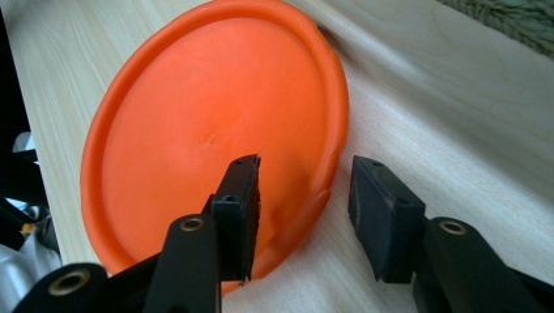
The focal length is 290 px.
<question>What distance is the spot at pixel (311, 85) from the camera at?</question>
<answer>Approx. 124 mm</answer>
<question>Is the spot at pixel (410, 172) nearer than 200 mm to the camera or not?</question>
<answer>Yep</answer>
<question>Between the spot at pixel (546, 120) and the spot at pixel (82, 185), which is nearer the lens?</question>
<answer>The spot at pixel (546, 120)</answer>
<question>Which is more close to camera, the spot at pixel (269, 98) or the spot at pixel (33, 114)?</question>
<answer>The spot at pixel (269, 98)</answer>
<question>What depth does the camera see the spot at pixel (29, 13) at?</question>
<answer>Approx. 321 mm</answer>
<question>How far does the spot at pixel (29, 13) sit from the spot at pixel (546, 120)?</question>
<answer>Approx. 460 mm</answer>
